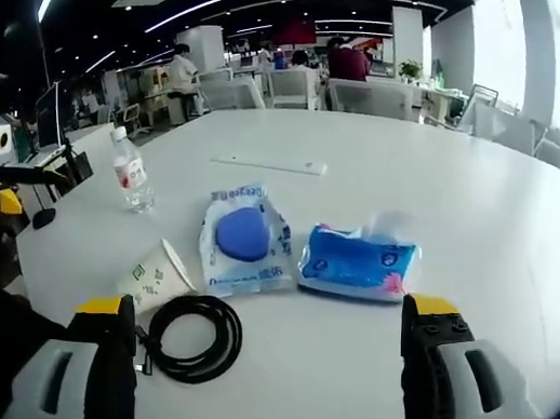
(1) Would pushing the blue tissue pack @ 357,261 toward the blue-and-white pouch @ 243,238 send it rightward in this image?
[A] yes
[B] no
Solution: [B]
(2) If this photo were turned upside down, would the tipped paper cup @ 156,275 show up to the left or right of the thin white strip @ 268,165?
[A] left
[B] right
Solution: [B]
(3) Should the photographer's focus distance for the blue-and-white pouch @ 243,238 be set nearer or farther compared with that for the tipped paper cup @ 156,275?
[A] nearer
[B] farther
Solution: [B]
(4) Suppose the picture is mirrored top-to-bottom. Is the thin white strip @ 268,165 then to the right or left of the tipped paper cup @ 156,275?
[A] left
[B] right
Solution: [B]
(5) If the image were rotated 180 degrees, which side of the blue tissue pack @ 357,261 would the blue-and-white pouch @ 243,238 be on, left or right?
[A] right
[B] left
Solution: [A]
